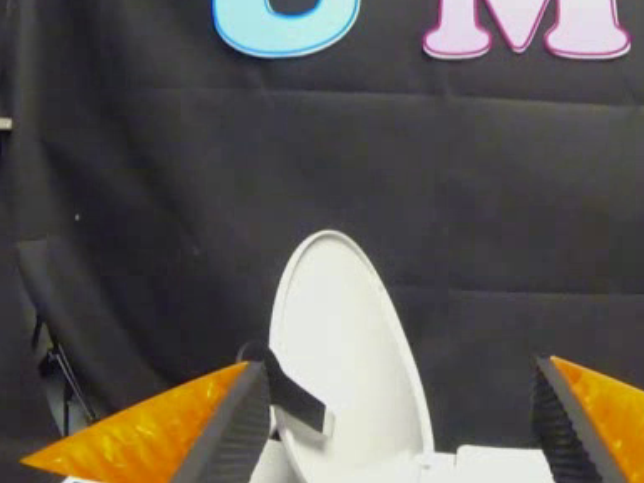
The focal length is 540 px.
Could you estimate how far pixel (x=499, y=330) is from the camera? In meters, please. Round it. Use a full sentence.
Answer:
The camera is separated from pixel (x=499, y=330) by 1.02 meters.
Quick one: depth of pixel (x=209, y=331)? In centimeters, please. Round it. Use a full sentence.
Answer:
The z-distance from the camera to pixel (x=209, y=331) is 118 centimeters.
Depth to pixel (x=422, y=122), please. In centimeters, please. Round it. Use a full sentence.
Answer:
In this image, the depth of pixel (x=422, y=122) is roughly 89 centimeters.
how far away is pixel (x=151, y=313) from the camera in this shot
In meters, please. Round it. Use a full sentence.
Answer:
The distance between the lens and pixel (x=151, y=313) is 1.19 meters.
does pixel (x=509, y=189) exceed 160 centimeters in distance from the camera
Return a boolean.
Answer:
False
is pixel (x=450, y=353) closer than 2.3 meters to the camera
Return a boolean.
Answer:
True
